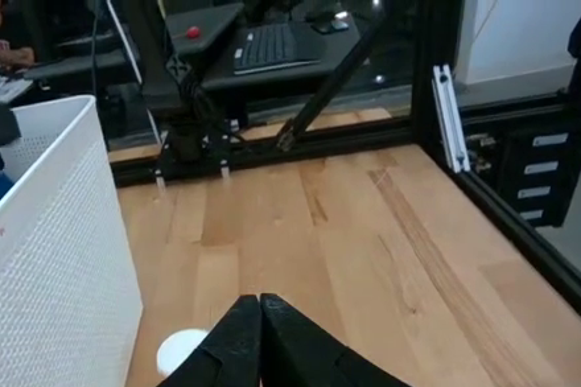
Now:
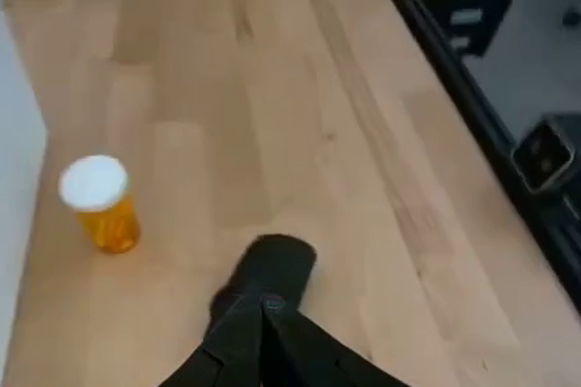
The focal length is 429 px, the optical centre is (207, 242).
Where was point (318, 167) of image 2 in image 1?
[405, 339]
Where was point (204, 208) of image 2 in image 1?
hidden
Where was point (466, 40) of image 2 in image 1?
[539, 212]
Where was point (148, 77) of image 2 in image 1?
[232, 256]
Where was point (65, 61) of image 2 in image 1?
[160, 244]
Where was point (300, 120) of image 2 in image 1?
[380, 293]
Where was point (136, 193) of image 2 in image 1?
hidden
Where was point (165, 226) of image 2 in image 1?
out of view
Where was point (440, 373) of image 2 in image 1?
out of view
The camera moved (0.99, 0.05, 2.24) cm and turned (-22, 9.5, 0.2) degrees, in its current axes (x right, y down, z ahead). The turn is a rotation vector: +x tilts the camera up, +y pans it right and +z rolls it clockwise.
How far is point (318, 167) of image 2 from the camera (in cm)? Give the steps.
Same point in image 1: (405, 339)
Lens distortion: small
Corrected for the turn = (405, 339) rotated by (22, -9.5, -0.2) degrees = (322, 170)
Shift in x = 322 - 318 = 4 px, too small to triangulate
Depth: about 36.7 cm
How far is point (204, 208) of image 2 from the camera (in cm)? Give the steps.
Same point in image 1: hidden, so can't triangulate
Depth: about 35.1 cm
